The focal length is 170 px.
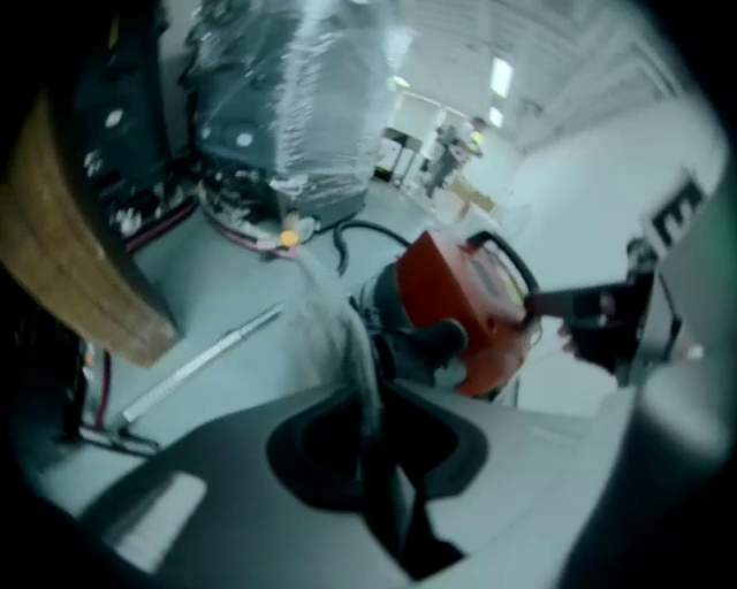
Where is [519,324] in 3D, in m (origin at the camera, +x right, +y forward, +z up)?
(0.160, 0.150, -0.032)

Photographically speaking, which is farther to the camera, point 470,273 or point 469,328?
point 470,273

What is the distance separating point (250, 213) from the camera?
56.1cm

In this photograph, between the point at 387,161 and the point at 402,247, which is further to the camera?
the point at 387,161

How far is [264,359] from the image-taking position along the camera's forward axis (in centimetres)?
38.8

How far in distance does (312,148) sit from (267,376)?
0.64m

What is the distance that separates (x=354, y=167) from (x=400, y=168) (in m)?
1.46

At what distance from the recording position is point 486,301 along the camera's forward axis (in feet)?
0.46

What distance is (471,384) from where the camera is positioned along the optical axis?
15.5 cm

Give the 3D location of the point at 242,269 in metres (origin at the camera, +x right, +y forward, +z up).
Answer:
(-0.442, 0.521, 0.090)

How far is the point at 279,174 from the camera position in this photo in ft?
1.37

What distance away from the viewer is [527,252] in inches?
53.63

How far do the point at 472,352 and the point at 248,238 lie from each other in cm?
69.3

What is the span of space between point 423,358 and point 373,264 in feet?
2.26

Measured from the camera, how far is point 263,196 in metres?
0.53

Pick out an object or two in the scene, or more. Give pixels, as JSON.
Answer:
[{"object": "metal tube", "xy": [202, 362]}]

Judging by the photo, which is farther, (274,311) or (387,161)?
(387,161)

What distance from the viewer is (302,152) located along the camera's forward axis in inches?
15.49
